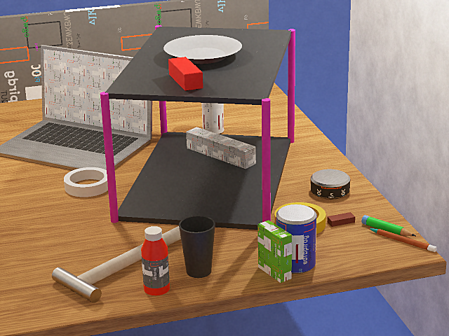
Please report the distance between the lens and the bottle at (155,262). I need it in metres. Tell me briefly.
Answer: Approximately 1.67 metres.
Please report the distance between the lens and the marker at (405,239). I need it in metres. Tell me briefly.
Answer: Approximately 1.84 metres.
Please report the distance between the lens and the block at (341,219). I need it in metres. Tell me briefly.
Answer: Approximately 1.91 metres.
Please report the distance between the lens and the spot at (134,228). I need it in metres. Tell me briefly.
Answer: Approximately 1.93 metres.
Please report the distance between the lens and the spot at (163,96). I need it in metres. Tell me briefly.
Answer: Approximately 1.82 metres.
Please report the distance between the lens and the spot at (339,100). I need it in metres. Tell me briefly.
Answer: Approximately 4.30 metres.
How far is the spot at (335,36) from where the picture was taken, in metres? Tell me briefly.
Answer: 5.16 metres.
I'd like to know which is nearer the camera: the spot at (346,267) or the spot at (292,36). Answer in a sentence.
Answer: The spot at (346,267) is closest.
